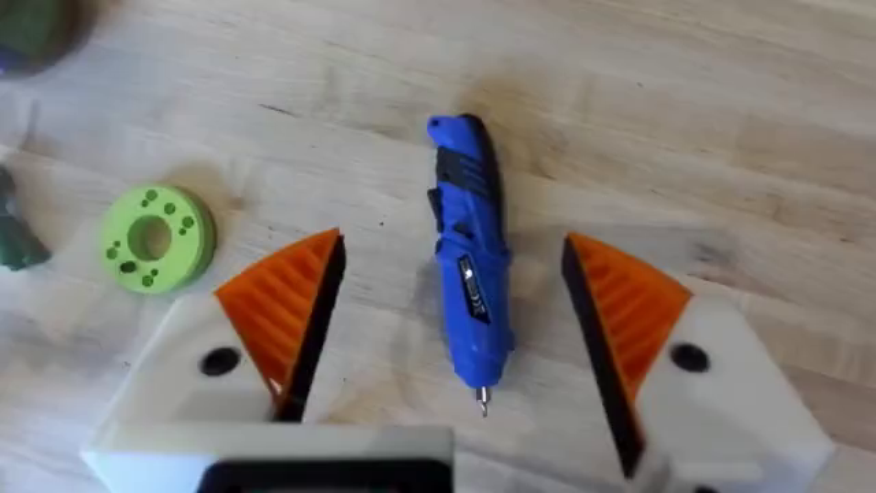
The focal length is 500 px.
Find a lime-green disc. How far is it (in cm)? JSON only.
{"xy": [159, 230], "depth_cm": 42.0}
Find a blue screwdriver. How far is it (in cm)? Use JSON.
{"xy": [472, 254], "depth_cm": 36.0}
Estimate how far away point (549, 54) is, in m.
0.40
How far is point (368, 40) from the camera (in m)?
0.42
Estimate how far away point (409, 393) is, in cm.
40.0
